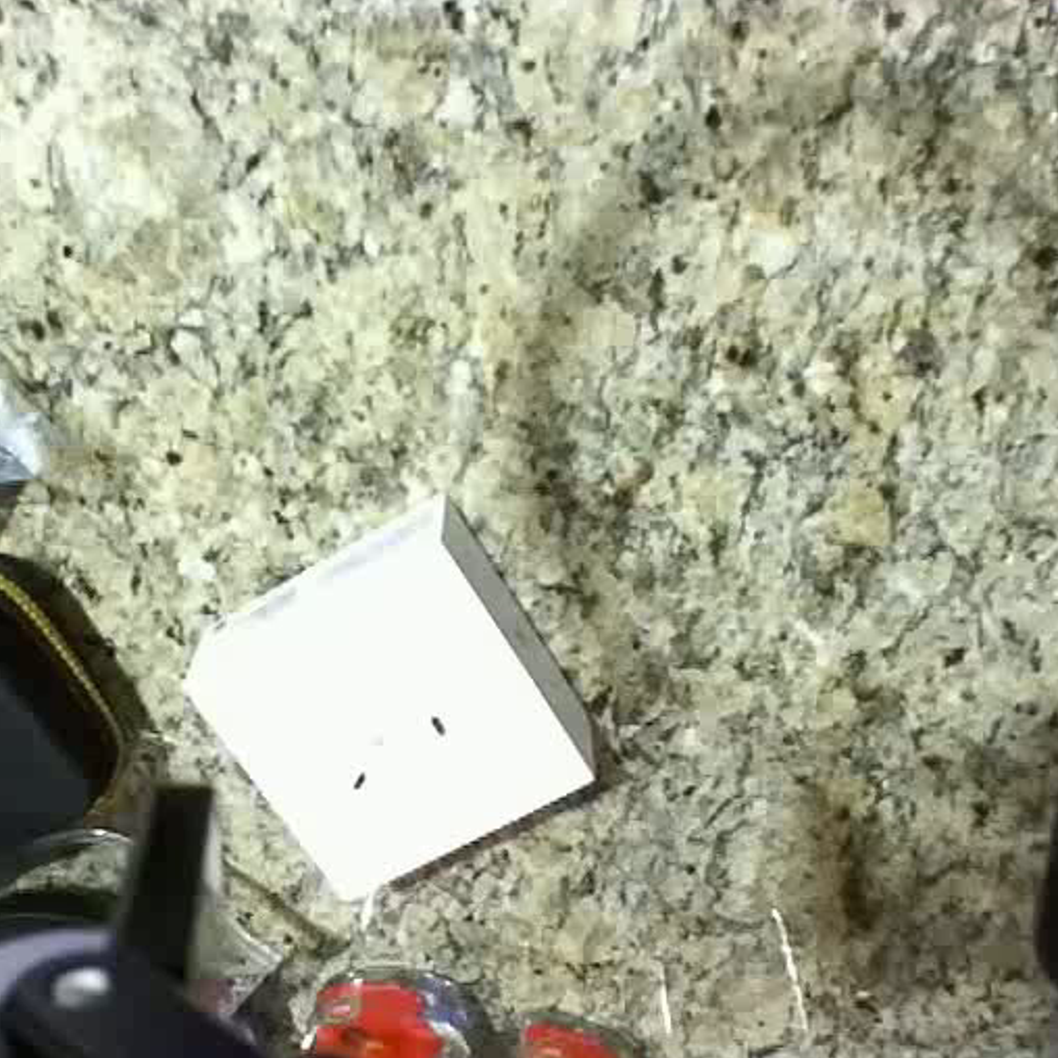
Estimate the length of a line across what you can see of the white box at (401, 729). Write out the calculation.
Actual size: about 10.6 cm
Edge pixels: (308, 571), (468, 842)
Size in the image = sqrt((468 - 308)^2 + (842 - 571)^2) = 315 px
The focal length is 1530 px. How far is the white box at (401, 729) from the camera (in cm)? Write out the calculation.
Depth = focal length * actual size / size in the image = 1530 * 10.6 / 315 = 51.5 cm
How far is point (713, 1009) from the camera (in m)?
0.60
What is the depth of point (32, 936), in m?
0.55
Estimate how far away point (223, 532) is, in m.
0.52
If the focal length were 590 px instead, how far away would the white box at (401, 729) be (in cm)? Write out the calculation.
Depth = focal length * actual size / size in the image = 590 * 10.6 / 315 = 19.9 cm
